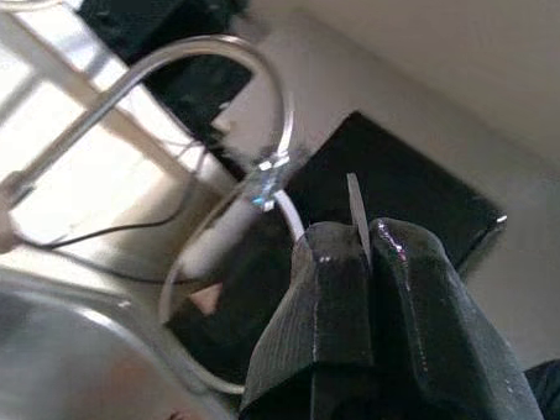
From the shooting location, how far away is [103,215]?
2.292 feet

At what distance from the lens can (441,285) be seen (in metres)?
0.07

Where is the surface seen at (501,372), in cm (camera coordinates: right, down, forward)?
(2.7, 2.0, 5.9)

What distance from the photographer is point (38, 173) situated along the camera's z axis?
1.641ft

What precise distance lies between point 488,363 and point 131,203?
71.0 centimetres

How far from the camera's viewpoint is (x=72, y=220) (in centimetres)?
65.7

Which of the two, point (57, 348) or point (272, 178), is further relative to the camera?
point (57, 348)

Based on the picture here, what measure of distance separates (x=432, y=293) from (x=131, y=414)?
0.63m

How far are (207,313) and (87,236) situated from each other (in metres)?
0.19

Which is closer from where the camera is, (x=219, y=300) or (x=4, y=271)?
(x=4, y=271)

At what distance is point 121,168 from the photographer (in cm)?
66.2

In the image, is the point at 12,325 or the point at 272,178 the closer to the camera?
the point at 272,178

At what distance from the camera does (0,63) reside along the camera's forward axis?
1.529 feet

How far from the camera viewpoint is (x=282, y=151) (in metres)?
0.42

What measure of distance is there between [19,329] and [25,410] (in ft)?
0.39

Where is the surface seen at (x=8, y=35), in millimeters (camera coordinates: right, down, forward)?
(-242, -156, 449)

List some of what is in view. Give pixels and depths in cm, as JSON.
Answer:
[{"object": "tap", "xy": [141, 71], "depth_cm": 48.8}]

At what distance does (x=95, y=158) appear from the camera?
61.5 centimetres
